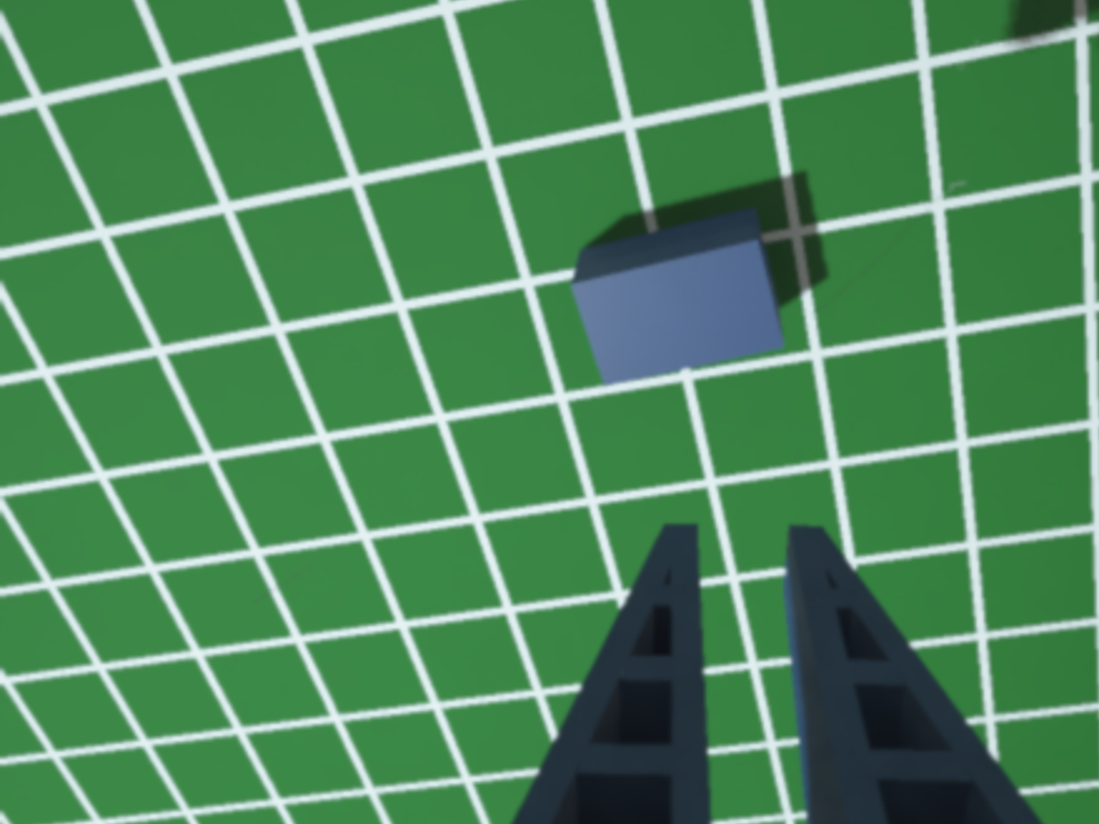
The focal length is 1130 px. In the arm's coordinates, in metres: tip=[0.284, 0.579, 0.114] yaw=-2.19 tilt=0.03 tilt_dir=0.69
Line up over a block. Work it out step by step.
Block: at (679, 299)
Where the gripper would land: (731, 288)
Gap right in the image ≈ -0.010 m
Gap up in the image ≈ -0.003 m
Image right, in the arm's axes = (cos(yaw), sin(yaw)) = (cos(-2.19), sin(-2.19)) = (-0.580, -0.814)
Image up, in the arm's axes = (-sin(yaw), cos(yaw)) = (0.814, -0.580)
Move = gap right · image right + gap up · image up = -0.010 · (-0.580, -0.814) + (-0.003) · (0.814, -0.580) = (0.003, 0.010) m
Goal = tip + move = (0.284, 0.579) + (0.003, 0.010) = (0.287, 0.589) m
Length of the move = √(0.003² + 0.010²) = 0.010 m
Lined up before the move (within 0.02 m)? 0.010 < 0.02, so yes
